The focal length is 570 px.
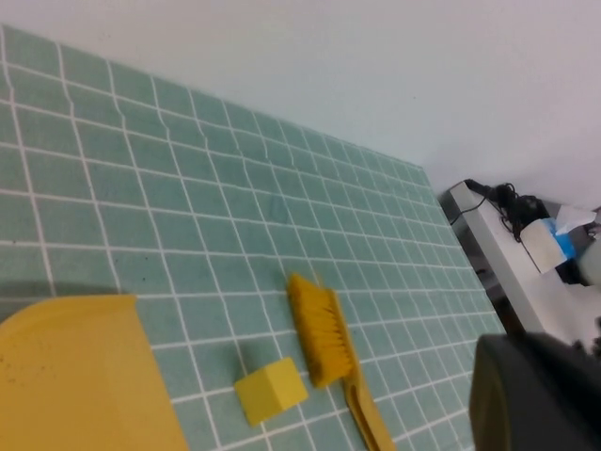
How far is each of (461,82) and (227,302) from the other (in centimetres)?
51.0

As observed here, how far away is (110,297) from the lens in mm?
416

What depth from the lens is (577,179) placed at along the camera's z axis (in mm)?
1330

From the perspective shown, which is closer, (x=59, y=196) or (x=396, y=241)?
(x=59, y=196)

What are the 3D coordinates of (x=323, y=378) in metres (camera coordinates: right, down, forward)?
(0.021, 0.141, 0.523)

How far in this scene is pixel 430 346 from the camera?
0.715m

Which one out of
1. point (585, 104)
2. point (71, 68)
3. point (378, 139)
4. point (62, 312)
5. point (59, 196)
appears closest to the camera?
point (62, 312)

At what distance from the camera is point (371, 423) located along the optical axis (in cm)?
53.7

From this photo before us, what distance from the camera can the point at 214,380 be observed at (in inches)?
17.47

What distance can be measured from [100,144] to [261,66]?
0.220 metres

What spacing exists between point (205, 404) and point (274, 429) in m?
0.067

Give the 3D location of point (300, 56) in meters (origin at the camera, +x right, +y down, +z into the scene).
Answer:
(0.000, -0.194, 0.654)

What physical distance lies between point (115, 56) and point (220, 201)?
175 millimetres

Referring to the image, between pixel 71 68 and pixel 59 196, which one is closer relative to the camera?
pixel 59 196

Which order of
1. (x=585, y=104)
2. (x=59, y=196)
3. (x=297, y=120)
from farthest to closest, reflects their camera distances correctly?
(x=585, y=104) > (x=297, y=120) > (x=59, y=196)

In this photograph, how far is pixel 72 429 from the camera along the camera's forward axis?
0.342 meters

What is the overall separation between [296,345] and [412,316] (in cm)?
24.0

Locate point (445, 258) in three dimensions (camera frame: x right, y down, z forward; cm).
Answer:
(23.1, 5.3, 90.9)

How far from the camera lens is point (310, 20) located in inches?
24.09

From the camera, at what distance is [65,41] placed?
0.533m

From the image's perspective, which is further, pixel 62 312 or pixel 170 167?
pixel 170 167

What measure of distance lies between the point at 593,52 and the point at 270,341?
2.291ft

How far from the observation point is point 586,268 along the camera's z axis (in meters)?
1.320
